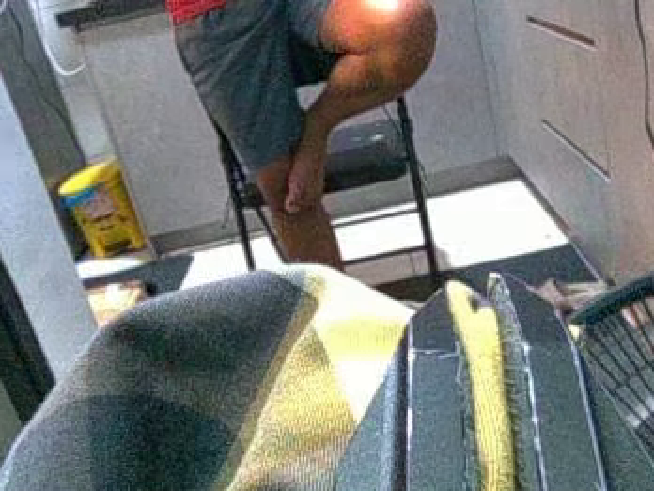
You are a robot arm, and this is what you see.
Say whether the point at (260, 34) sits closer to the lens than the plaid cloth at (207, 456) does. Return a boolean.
False
